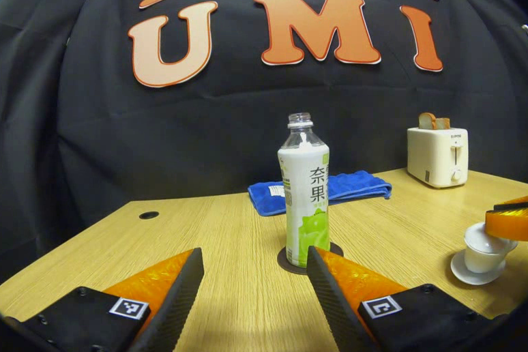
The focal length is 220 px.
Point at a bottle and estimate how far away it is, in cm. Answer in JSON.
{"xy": [303, 153], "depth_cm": 22.7}
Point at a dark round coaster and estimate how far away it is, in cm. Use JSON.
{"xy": [297, 269], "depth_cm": 25.4}
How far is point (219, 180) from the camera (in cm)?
64.7
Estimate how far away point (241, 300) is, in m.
0.204
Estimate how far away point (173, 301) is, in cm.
8.2
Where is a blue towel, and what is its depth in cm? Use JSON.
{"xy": [351, 185], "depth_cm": 50.4}
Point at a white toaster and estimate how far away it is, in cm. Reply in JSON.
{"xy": [436, 144], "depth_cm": 40.3}
